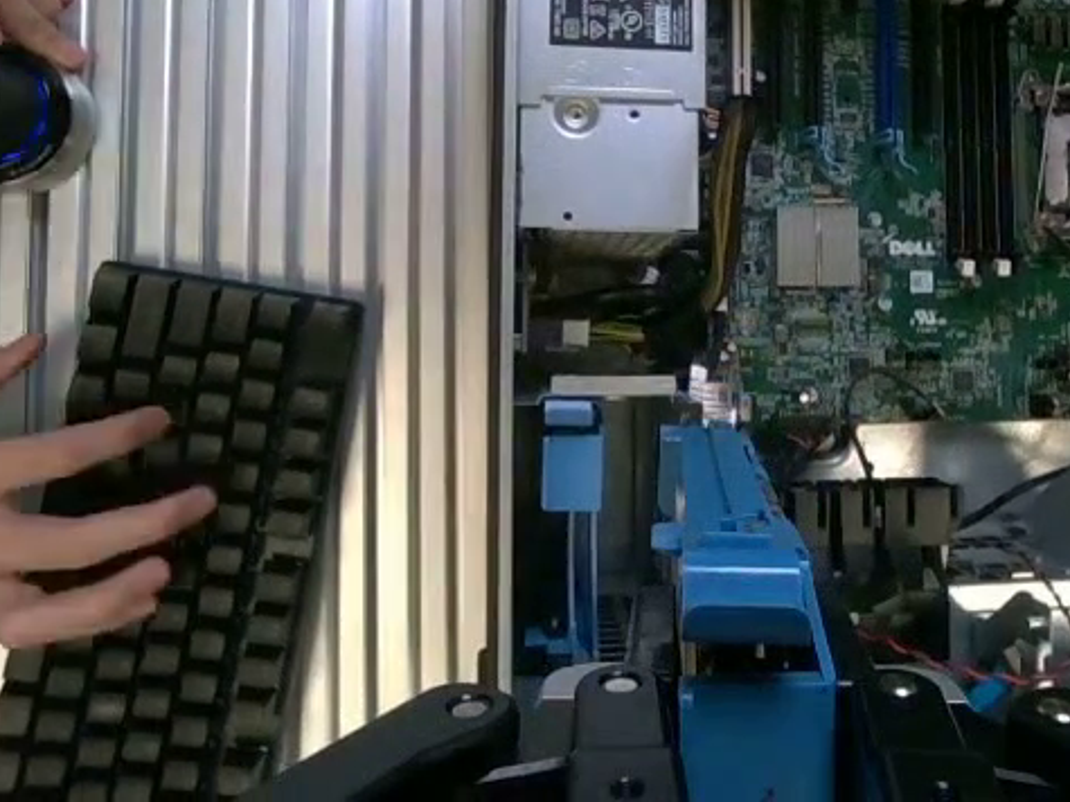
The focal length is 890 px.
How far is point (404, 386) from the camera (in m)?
0.449
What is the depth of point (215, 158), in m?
0.445
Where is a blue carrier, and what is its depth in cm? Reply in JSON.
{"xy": [737, 586], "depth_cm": 11.0}
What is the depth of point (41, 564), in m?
0.362
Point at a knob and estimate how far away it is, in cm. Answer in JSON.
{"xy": [5, 116], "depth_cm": 38.8}
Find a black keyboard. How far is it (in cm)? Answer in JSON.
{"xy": [176, 535], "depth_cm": 39.7}
